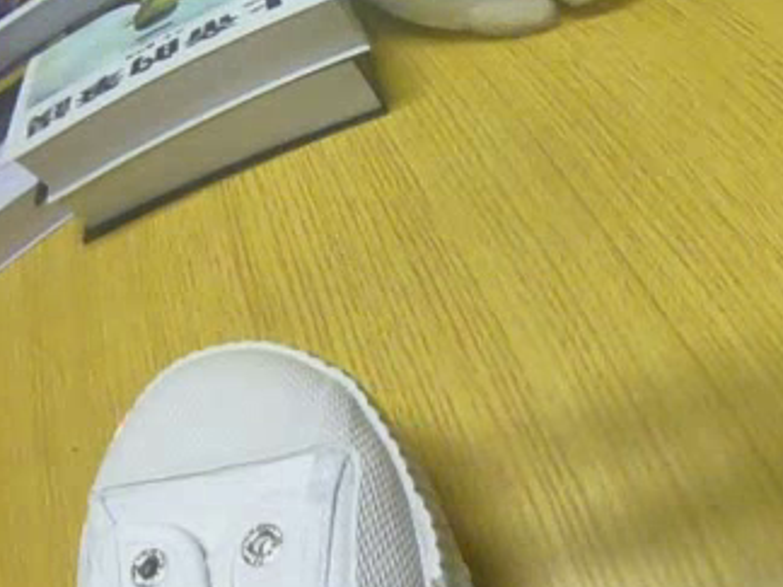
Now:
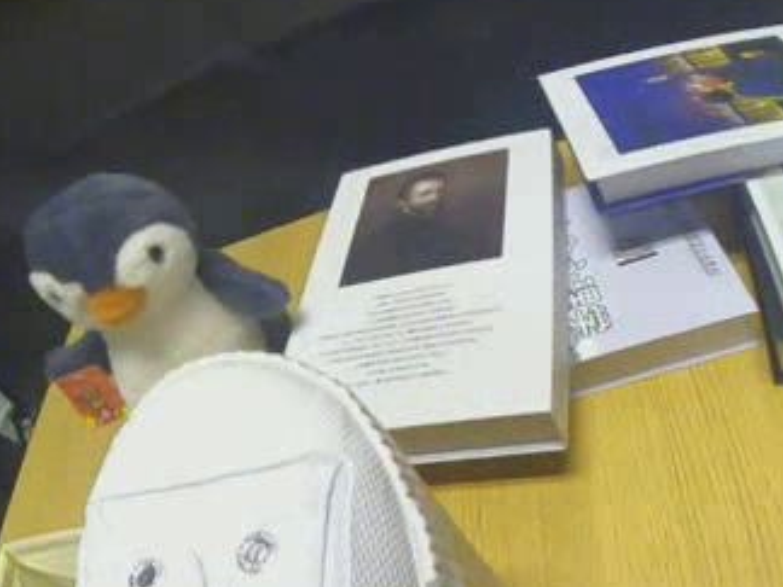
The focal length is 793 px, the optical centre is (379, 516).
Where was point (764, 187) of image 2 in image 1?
[43, 56]
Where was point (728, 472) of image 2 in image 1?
[22, 353]
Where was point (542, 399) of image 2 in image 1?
out of view
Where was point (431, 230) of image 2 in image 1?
out of view
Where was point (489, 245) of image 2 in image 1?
out of view
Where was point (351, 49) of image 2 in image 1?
out of view
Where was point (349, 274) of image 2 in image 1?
out of view
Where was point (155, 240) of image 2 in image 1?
out of view
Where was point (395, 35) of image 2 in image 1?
out of view
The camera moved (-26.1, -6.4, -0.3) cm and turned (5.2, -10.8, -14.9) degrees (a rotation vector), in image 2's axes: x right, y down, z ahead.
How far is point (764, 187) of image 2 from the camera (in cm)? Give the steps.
Match in image 1: (43, 56)
Lens distortion: too large to triangulate
Depth by eye ~ 38.0 cm
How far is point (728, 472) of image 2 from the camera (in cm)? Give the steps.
Match in image 1: (22, 353)
Lens distortion: too large to triangulate
Depth by eye ~ 38.5 cm
